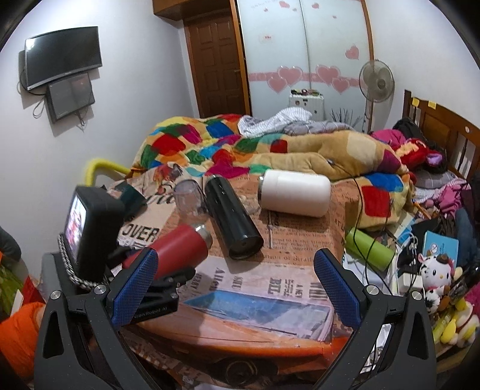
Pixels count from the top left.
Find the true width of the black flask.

6.1 cm.

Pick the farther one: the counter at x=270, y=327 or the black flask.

The black flask.

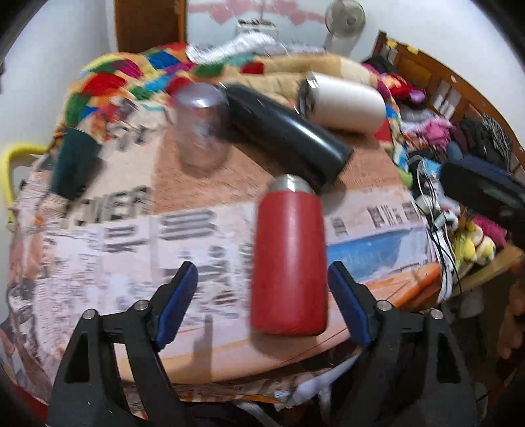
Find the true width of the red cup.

5.3 cm.

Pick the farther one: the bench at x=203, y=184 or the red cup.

The bench.

